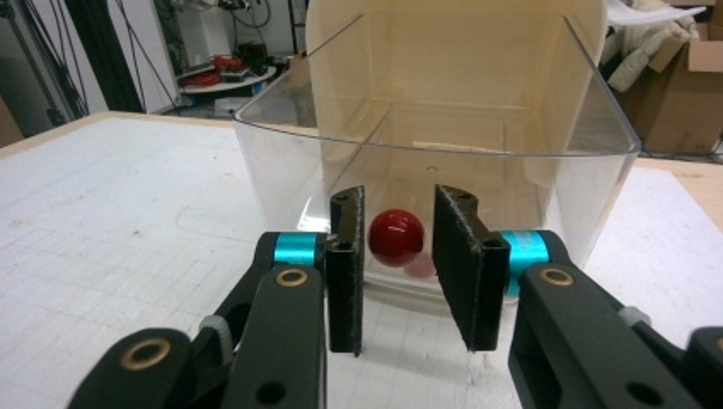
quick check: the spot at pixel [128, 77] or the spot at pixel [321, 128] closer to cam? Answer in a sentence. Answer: Between the spot at pixel [321, 128] and the spot at pixel [128, 77], the nearer to the camera turns out to be the spot at pixel [321, 128].
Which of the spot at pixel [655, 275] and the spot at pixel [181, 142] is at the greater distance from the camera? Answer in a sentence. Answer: Of the pair the spot at pixel [655, 275] and the spot at pixel [181, 142], the one farther out is the spot at pixel [181, 142].
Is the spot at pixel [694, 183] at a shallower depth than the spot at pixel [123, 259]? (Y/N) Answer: N.
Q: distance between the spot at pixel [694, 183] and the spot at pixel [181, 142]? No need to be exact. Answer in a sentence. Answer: Taking depth into account, the spot at pixel [694, 183] and the spot at pixel [181, 142] are 616 mm apart.
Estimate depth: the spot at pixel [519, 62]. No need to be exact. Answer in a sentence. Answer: Measured from the camera, the spot at pixel [519, 62] is 293 mm away.
